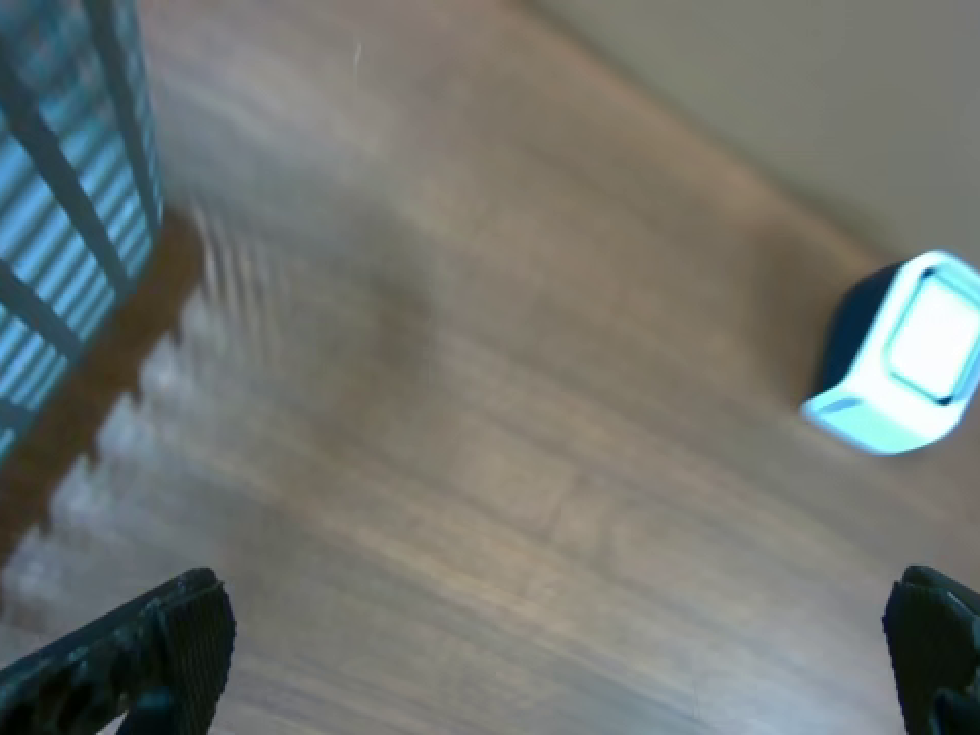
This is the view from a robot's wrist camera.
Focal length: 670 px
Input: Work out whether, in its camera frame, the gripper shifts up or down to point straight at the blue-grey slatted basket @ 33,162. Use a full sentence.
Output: In the wrist camera image, pointing straight at the blue-grey slatted basket @ 33,162 requires the gripper to move up.
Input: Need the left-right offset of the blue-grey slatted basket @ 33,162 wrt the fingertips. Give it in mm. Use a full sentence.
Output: The arm's lateral step to align the jaws with the blue-grey slatted basket @ 33,162 is 159 mm left.
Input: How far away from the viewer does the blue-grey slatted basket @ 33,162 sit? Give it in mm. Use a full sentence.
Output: Along the camera's viewing axis, the blue-grey slatted basket @ 33,162 is 197 mm out.
